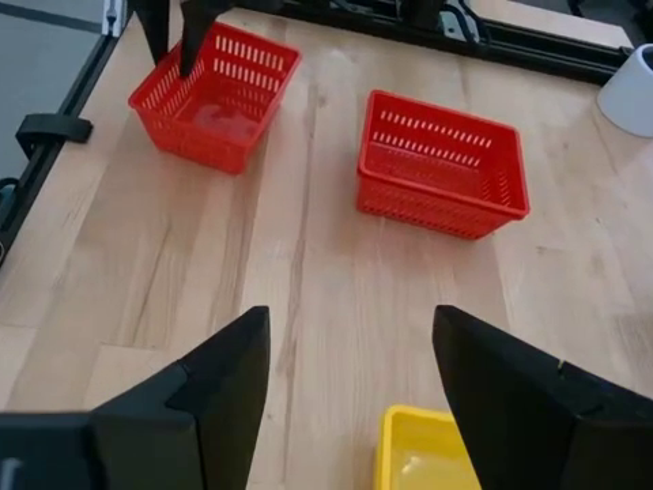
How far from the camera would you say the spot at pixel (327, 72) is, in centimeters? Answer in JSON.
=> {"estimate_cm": 52.9}
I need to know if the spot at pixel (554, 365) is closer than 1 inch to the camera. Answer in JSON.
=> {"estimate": false}
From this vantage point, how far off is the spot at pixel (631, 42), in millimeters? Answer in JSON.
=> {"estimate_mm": 719}
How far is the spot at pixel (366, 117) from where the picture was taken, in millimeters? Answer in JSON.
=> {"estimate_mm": 411}
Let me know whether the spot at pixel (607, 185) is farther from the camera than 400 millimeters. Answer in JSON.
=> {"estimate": true}
